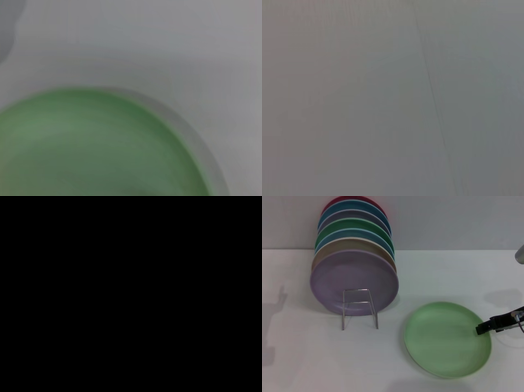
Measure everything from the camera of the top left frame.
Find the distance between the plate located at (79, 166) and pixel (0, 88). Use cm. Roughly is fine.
10 centimeters
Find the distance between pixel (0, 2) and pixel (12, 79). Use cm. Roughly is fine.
8 centimeters
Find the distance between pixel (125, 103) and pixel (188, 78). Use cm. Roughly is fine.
5 centimeters
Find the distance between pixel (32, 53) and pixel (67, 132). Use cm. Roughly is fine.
8 centimeters
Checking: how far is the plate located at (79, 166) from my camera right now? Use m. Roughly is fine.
It's roughly 0.25 meters from the lens.
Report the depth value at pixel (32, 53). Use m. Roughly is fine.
0.30 meters from the camera.
